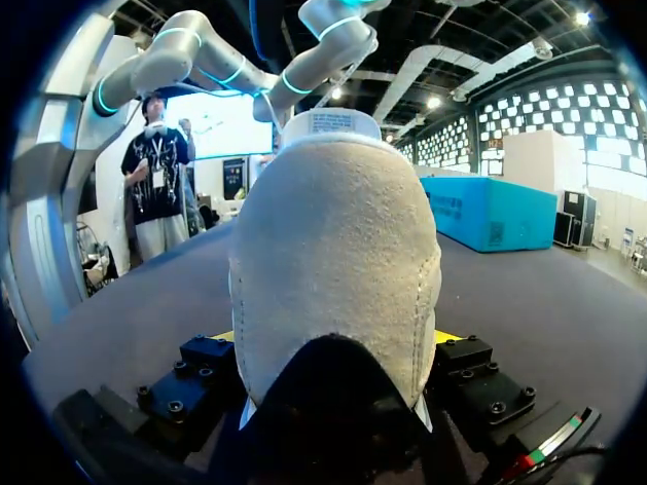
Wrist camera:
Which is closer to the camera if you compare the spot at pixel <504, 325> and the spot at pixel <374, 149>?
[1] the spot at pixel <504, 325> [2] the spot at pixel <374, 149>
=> [2]
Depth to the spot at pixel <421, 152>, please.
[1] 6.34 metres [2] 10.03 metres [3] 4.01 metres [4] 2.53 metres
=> [1]
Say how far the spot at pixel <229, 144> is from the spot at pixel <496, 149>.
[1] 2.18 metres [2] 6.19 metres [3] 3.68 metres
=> [2]
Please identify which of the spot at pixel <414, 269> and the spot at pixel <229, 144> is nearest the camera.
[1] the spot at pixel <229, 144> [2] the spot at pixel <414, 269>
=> [2]
